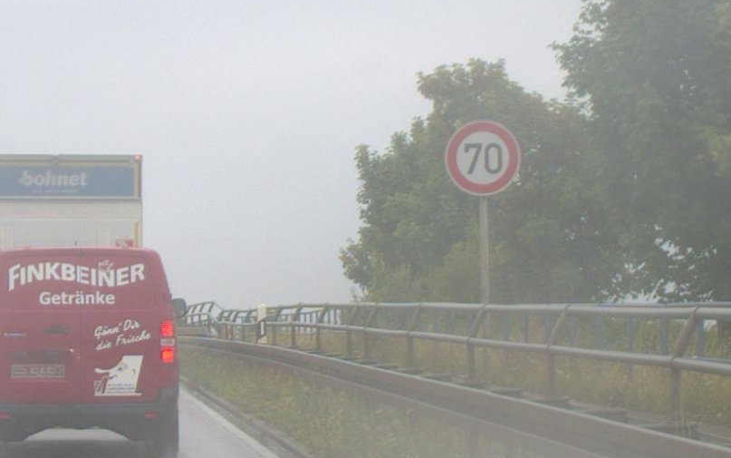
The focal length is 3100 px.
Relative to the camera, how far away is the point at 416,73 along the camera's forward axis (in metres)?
25.2

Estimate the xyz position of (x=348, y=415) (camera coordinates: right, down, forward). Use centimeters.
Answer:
(-16, 171, 2876)

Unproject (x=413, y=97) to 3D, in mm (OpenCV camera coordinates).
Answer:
(375, -1032, 24651)

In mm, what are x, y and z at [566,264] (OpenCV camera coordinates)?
(3905, 682, 60846)

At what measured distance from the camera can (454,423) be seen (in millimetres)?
24726

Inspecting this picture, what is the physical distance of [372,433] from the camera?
2561 cm

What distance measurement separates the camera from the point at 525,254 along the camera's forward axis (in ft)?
202

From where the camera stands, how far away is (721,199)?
139 ft

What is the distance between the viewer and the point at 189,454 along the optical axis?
26838mm

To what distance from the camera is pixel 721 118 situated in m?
41.8

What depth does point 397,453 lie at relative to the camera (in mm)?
23775

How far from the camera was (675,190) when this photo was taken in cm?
4209
